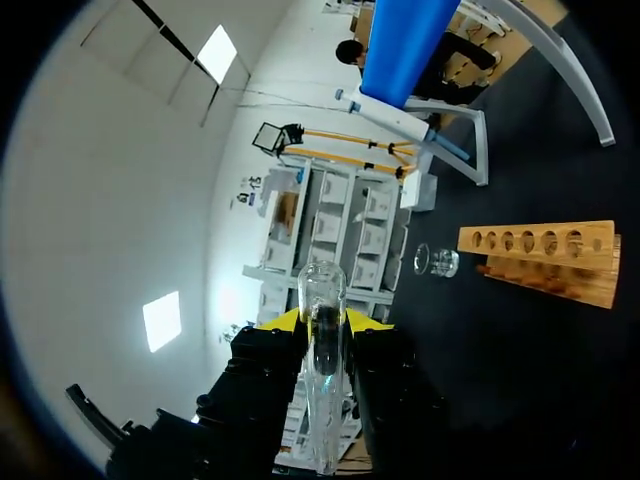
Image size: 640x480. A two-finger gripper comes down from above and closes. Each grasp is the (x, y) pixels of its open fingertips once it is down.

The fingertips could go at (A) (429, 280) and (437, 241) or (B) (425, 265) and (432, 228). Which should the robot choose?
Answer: A

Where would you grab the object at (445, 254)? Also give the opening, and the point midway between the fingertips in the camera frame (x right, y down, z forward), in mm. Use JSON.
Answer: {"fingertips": [[429, 280], [436, 241]], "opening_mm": 83, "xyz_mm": [227, 57, 396]}

